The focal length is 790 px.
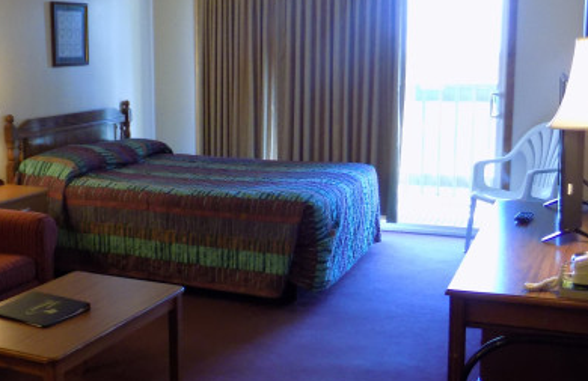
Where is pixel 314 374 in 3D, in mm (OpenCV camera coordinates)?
(82, 811, 3565)

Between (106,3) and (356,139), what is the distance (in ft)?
7.15

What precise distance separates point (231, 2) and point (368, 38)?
3.77ft

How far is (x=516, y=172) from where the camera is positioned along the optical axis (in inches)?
236

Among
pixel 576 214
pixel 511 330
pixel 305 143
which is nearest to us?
pixel 511 330

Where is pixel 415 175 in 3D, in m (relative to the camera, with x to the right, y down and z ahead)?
(0.93, -0.12, 6.40)

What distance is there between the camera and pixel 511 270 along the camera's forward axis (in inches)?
103

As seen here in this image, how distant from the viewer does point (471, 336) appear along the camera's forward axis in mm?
4105

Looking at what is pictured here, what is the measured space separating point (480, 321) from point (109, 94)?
433cm

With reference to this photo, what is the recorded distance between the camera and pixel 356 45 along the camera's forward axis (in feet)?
19.9

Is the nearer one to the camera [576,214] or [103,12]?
[576,214]

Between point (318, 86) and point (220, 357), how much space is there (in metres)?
3.00

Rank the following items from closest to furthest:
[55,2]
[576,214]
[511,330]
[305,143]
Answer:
[511,330], [576,214], [55,2], [305,143]

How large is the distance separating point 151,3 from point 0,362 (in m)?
4.62

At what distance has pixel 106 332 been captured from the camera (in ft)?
8.92

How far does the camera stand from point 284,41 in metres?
6.24

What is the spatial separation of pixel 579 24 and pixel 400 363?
126 inches

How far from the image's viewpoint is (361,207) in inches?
202

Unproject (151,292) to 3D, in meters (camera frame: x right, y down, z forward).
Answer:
(-0.58, 0.42, 3.18)

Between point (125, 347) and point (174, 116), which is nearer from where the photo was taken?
point (125, 347)

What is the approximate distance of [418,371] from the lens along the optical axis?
12.0ft

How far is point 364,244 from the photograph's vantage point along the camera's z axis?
5.34 metres

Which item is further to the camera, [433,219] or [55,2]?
[433,219]
